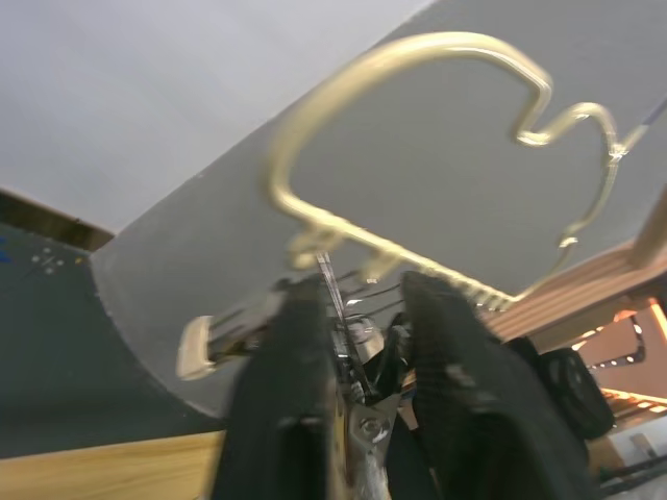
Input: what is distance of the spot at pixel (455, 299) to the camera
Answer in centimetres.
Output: 8.2 centimeters
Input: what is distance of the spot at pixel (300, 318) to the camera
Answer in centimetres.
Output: 7.8 centimeters
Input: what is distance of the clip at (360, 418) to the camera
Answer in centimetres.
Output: 9.5 centimeters
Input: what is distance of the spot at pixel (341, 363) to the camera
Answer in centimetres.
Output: 9.4 centimeters
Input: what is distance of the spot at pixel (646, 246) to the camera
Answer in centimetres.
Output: 43.5 centimeters
